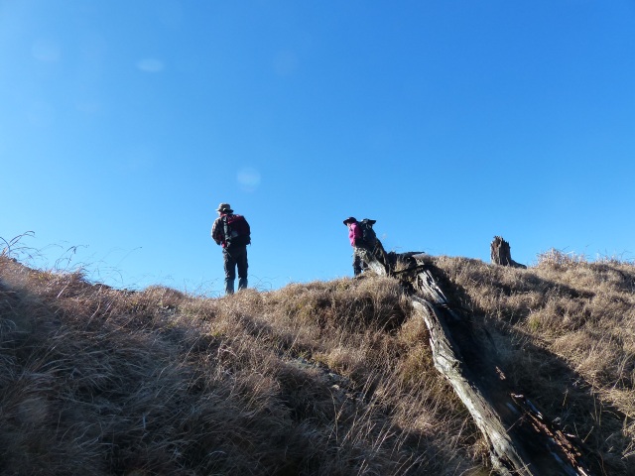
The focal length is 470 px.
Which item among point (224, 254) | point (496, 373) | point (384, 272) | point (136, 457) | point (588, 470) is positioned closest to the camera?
point (136, 457)

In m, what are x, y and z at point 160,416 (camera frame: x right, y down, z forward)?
(-1.06, 1.20, 3.19)

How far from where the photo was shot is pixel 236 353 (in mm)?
4387

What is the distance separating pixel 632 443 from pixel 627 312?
3632mm

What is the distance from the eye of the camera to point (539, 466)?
12.4ft

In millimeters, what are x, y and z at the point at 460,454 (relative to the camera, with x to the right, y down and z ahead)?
(1280, 1935, 4227)

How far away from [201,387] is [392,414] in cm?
183

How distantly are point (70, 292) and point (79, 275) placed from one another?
1.32 feet

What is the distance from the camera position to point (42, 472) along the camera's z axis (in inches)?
94.4

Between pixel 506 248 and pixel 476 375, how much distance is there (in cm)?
962

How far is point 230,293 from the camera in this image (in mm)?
9586

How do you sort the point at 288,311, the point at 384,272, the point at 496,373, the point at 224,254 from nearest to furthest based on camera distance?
1. the point at 496,373
2. the point at 288,311
3. the point at 384,272
4. the point at 224,254

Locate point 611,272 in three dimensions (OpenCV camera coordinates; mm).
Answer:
(6814, 793, 10969)

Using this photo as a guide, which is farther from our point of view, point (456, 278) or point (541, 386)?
point (456, 278)

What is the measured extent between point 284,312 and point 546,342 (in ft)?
12.0

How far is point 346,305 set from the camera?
23.1 feet

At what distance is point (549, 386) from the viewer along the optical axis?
5.35m

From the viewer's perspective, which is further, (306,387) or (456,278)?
(456,278)

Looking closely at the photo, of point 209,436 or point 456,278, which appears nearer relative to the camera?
point 209,436

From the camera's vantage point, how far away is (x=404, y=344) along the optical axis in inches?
239

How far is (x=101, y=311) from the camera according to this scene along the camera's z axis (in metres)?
4.12

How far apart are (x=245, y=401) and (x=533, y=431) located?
97.0 inches

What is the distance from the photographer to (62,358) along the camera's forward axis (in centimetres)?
328
